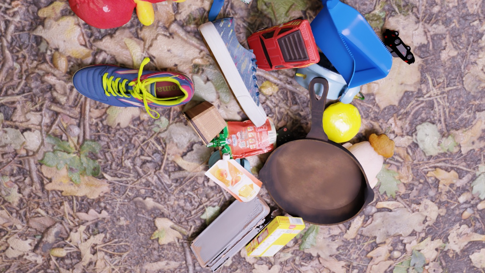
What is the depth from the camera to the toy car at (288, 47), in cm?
64.6
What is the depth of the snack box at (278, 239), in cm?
82.7
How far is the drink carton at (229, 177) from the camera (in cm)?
76.0
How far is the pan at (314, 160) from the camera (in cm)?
73.5
